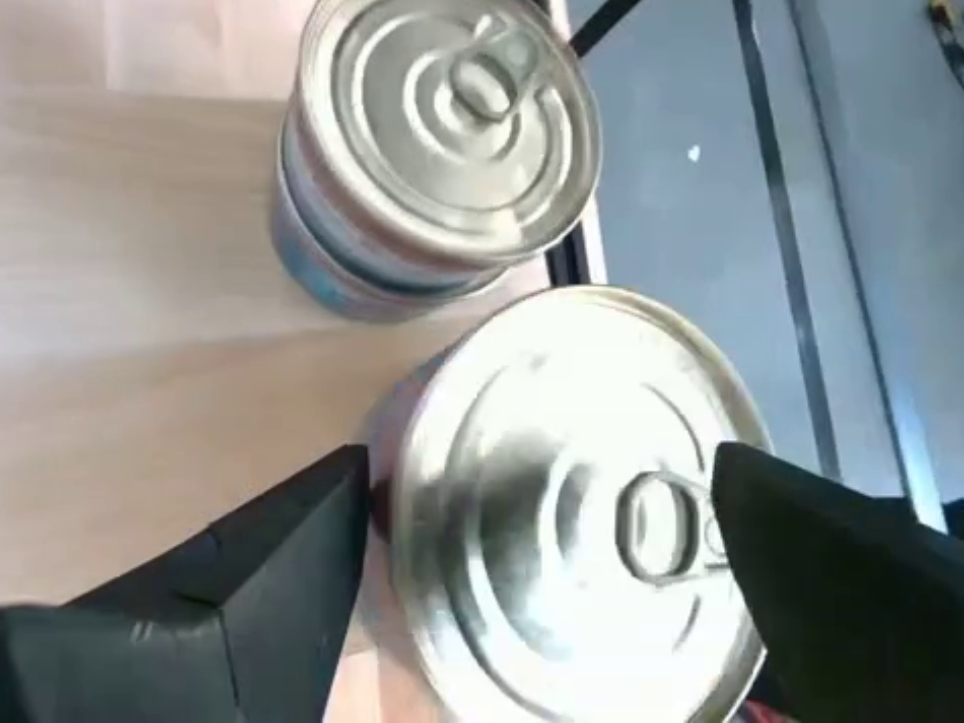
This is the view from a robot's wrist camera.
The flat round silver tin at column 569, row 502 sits 2.0 centimetres from the gripper's fingertips.
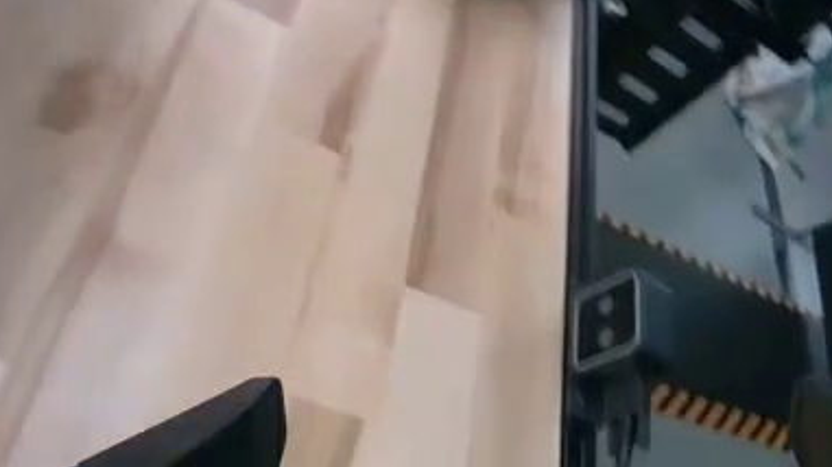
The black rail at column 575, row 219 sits 32.1 centimetres from the gripper's fingertips.
